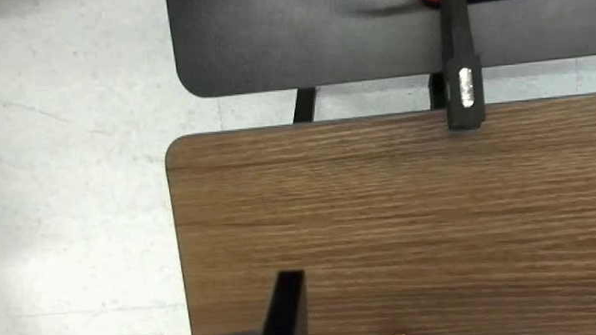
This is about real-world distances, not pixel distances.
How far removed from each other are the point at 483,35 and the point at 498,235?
113mm

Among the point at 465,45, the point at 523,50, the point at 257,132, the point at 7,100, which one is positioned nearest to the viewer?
the point at 465,45

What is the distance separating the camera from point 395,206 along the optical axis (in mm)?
353

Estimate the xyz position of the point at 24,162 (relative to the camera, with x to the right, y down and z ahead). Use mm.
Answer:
(-492, -5, 1185)

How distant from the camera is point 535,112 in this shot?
1.081 ft

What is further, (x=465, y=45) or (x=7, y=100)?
(x=7, y=100)

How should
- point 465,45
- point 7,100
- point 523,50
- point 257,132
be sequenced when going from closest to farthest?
point 465,45 → point 523,50 → point 257,132 → point 7,100

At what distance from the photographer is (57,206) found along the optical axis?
118.9 centimetres

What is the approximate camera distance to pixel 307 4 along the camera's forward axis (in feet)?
1.13

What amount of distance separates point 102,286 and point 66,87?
372 mm

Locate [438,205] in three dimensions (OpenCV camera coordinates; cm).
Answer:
(8.2, 2.2, 34.8)

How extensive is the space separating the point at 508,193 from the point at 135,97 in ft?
2.90

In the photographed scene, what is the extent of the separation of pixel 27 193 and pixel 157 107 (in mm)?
308

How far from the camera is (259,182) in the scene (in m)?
0.37

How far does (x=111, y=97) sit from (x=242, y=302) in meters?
0.82

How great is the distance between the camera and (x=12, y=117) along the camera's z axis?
46.20 inches

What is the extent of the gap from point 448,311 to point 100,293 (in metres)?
0.98

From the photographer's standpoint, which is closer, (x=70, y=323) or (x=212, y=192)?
(x=212, y=192)

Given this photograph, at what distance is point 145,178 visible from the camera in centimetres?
114.0

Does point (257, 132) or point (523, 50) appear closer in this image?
point (523, 50)

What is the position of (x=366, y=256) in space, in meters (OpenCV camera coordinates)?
(0.041, 0.053, 0.362)

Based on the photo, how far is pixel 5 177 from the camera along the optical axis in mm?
1199

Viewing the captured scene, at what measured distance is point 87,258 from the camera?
119.8 centimetres
